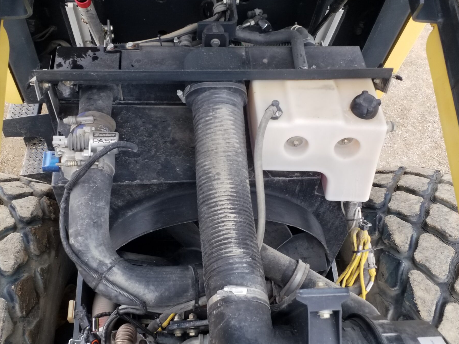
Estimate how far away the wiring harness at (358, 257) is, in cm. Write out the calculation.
Opposite edges: (359, 202), (344, 286)
Physical span ≈ 23.0 cm
Span in the image = √((359 − 344)² + (286 − 202)²) = 85 px
Focal length ≈ 510 px
Distance from the camera = focal length × physical span ÷ span in the image = 510 × 23.0 ÷ 85 = 138.0 cm
